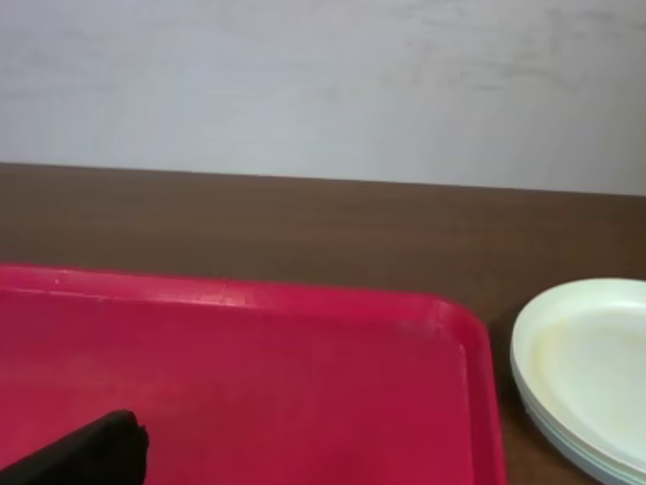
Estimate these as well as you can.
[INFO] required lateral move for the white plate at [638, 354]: right
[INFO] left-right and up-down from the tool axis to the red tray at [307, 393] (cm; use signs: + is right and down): -5.8, 15.2
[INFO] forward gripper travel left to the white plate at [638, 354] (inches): 9.3
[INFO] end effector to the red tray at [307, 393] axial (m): 0.192
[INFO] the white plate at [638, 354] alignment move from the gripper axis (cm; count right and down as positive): 16.2, 15.5
